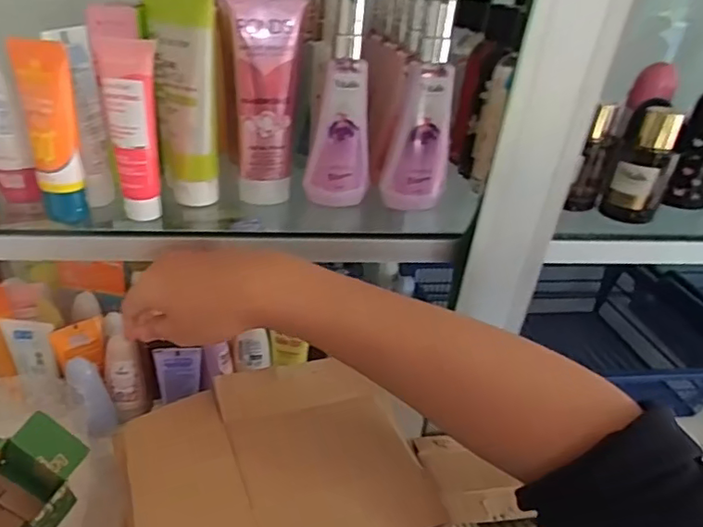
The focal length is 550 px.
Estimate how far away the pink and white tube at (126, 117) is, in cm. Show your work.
Edges: (122, 37), (132, 221)
True size ≈ 13.9 cm
Size in the image = √((132 − 122)² + (221 − 37)²) = 184 px
Distance = focal length × true size / size in the image = 550 × 13.9 / 184 = 41.5 cm
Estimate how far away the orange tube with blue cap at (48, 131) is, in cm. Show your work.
Edges: (32, 38), (75, 225)
True size ≈ 14.5 cm
Size in the image = √((75 − 32)² + (225 − 38)²) = 192 px
Distance = focal length × true size / size in the image = 550 × 14.5 / 192 = 41.5 cm
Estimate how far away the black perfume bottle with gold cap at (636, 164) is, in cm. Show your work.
Edges: (667, 106), (623, 222)
True size ≈ 10.5 cm
Size in the image = √((667 − 623)² + (222 − 106)²) = 124 px
Distance = focal length × true size / size in the image = 550 × 10.5 / 124 = 46.6 cm
